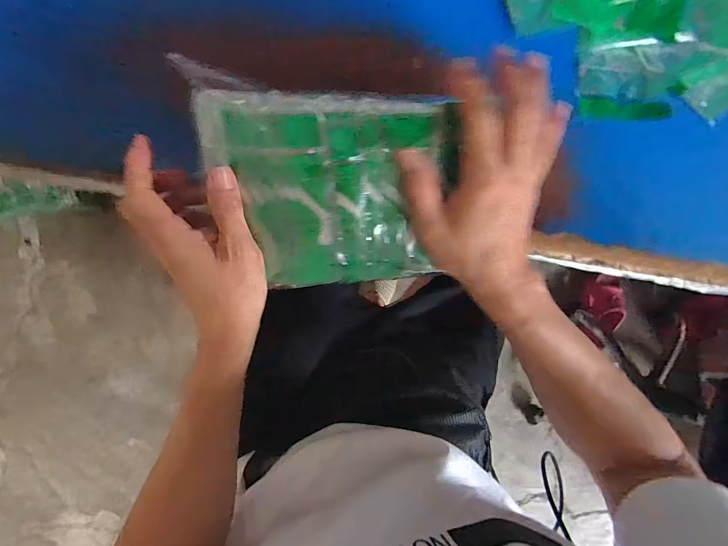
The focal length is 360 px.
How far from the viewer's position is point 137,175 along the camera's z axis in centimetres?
25.0

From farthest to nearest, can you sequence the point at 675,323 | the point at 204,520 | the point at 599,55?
1. the point at 675,323
2. the point at 599,55
3. the point at 204,520

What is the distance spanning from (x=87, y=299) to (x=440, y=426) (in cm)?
105.7

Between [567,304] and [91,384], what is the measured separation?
1.49 metres

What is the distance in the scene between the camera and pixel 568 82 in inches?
15.05

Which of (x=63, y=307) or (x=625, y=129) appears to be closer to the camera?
(x=625, y=129)

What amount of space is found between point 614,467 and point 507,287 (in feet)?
0.69

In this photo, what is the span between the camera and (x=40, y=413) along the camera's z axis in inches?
38.33

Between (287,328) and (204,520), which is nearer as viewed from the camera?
(204,520)

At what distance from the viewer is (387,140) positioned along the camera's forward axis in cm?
25.7

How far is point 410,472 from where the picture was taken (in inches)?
13.37

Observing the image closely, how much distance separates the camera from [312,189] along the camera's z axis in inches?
10.38

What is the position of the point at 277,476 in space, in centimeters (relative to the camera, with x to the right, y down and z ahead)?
(-9.2, 21.5, 37.5)

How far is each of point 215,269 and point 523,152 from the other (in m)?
0.24

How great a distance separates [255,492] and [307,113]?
14.43 inches

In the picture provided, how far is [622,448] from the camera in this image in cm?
31.2

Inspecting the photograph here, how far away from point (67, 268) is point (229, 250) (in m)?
1.03

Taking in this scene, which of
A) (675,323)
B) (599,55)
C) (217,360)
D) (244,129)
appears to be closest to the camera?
(244,129)

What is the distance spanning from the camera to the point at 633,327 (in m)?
1.16

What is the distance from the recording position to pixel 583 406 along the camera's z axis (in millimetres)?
309

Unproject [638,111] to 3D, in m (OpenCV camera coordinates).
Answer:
(0.307, -0.181, 0.398)

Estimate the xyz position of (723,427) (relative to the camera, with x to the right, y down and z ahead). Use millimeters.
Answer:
(630, 271, 625)
